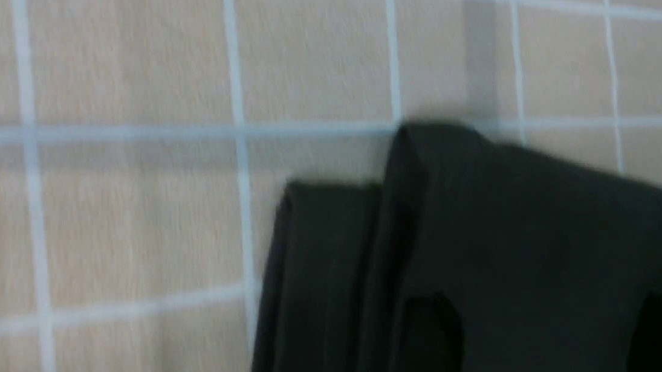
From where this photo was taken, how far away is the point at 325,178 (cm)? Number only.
15.2
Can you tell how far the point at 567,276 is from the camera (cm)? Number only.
18.1
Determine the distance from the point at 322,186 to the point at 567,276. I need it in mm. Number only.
92
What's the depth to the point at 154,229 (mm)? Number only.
133
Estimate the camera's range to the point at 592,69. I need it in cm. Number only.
19.8
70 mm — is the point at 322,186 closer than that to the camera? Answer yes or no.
No
